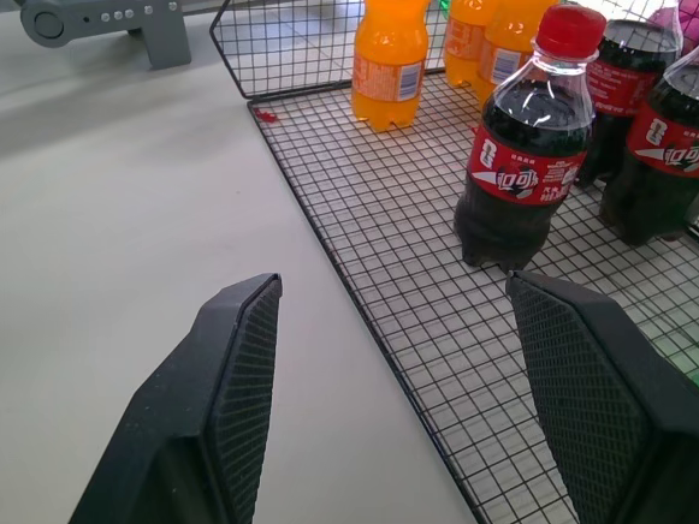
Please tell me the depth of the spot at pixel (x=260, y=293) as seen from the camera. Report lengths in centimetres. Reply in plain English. Looking through the camera, the spot at pixel (x=260, y=293) is about 9.0 centimetres away.
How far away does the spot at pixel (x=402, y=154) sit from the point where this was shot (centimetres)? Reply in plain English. The estimated depth of the spot at pixel (x=402, y=154) from the camera is 40.9 centimetres.
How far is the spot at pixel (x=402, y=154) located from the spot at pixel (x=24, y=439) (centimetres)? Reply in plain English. The Euclidean distance from the spot at pixel (x=402, y=154) to the spot at pixel (x=24, y=439) measures 32.7 centimetres.
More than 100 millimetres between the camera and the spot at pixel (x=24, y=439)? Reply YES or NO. YES
